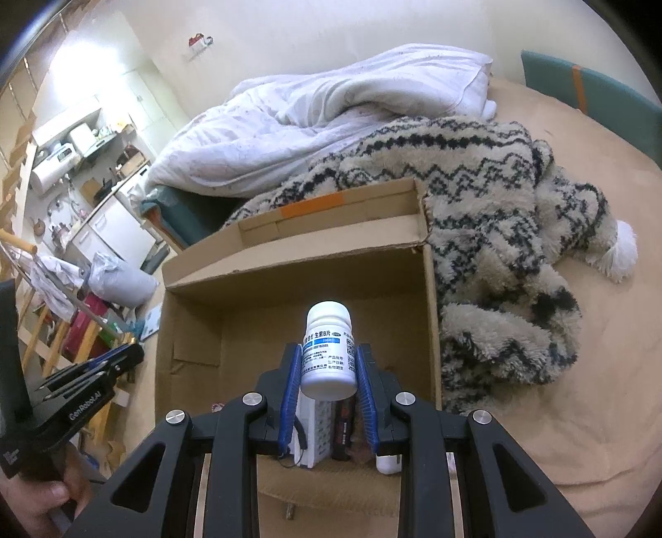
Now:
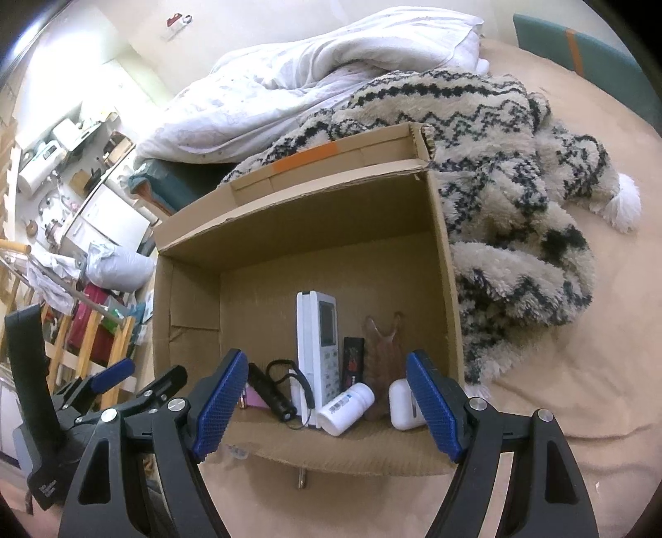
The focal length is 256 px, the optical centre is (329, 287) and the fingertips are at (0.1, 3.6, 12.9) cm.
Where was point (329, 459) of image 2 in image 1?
[316, 495]
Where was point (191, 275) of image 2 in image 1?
[195, 312]
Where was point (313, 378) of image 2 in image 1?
[308, 422]
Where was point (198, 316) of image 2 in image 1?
[200, 352]
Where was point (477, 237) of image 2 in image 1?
[471, 297]
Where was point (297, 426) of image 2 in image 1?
[289, 464]
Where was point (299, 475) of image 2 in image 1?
[287, 508]
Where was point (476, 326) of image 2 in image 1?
[463, 382]
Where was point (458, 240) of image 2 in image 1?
[451, 301]
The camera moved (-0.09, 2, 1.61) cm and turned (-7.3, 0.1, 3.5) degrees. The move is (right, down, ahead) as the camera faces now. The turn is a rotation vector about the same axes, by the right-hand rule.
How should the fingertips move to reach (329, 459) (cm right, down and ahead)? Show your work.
Match in image 1: (316, 495)
Lens distortion: too large to triangulate
Depth by eye ~ 14.6 cm
Right of the camera ~ 0.0 cm
Down from the camera ~ 11.7 cm
Offset = (right, down, depth) - fingertips = (0.0, 11.7, 14.6) - (0.1, 3.6, 12.9) = (-0.1, 8.1, 1.7) cm
Would the fingertips close on that exact spot? no
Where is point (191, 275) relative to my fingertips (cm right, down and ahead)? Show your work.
Match in image 1: (195, 312)
Lens distortion: too large to triangulate
Depth by eye ~ 28.7 cm
Right of the camera ~ -17.3 cm
Down from the camera ~ -1.6 cm
Offset = (right, down, depth) - fingertips = (-17.3, -1.6, 28.7) - (0.1, 3.6, 12.9) = (-17.4, -5.2, 15.8) cm
Would the fingertips close on that exact spot? no
